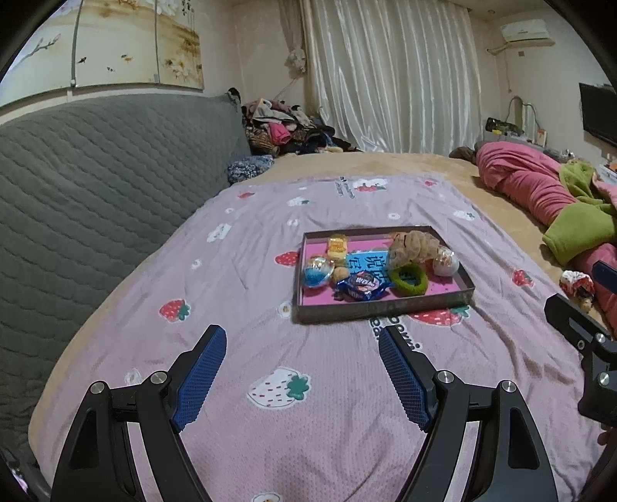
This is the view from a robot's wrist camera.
Q: distance camera the surface at 329,354
In m, please.
A: Close to 0.309 meters.
Q: distance camera the surface at 291,428
In m, please.
A: Close to 0.219 meters.
Q: distance camera the surface at 395,116
In m, please.
A: Close to 2.141 meters.
Q: distance camera the surface at 275,389
In m, please.
A: Close to 0.264 meters.
Q: distance camera the surface at 246,259
In m, please.
A: Close to 0.521 meters.
Q: distance camera the surface at 462,112
In m, please.
A: Close to 2.036 meters.
Q: What is the depth value of the surface at 380,251 in m?
A: That's 0.494 meters.
